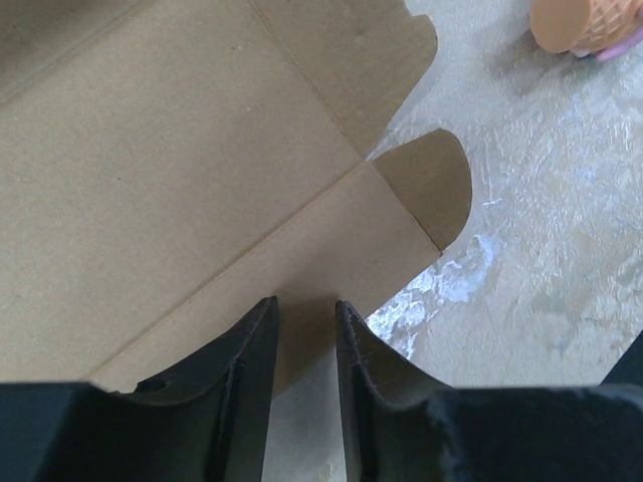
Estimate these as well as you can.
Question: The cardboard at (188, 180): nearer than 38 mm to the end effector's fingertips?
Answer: No.

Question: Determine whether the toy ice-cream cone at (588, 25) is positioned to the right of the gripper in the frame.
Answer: Yes.

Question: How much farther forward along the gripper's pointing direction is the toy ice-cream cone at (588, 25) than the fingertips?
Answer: About 65 mm.

